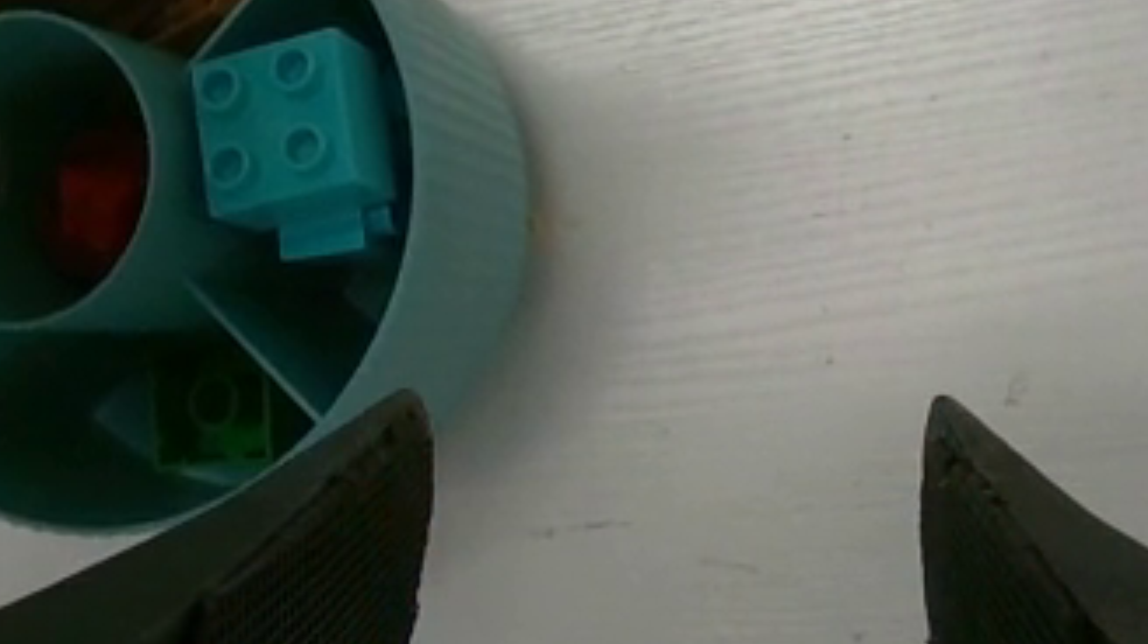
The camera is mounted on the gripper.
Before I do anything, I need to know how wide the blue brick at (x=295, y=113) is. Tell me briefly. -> Approximately 35 millimetres.
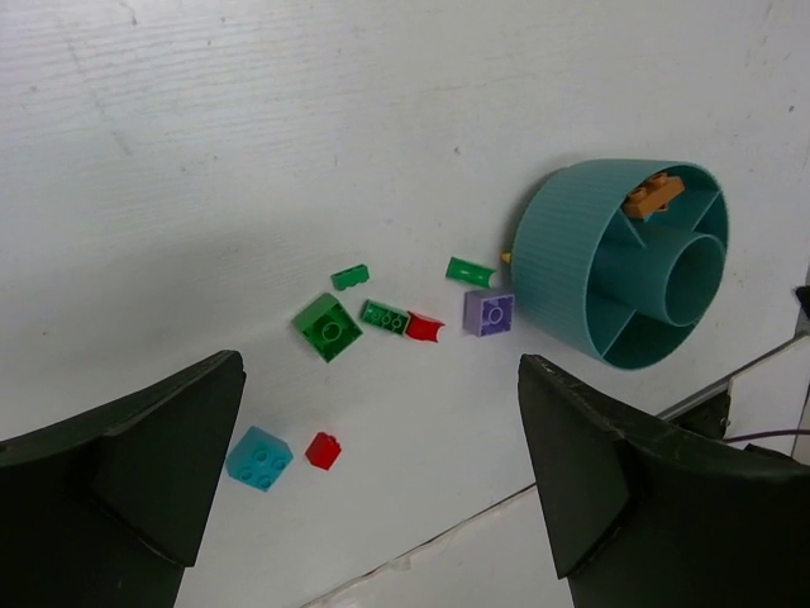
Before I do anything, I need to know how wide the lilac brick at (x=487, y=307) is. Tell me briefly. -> Approximately 38 millimetres.
